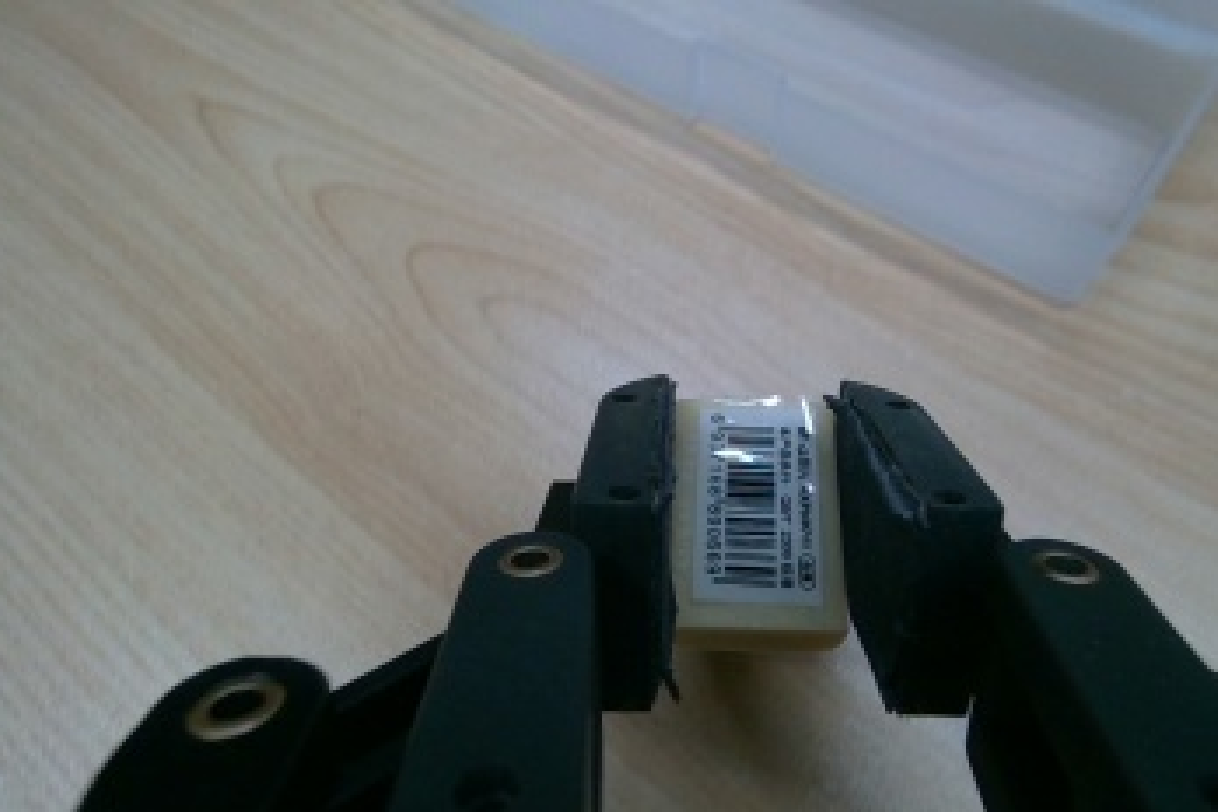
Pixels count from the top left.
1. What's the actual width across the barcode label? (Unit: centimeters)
1.4 cm
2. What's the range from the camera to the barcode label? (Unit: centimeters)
9.2 cm
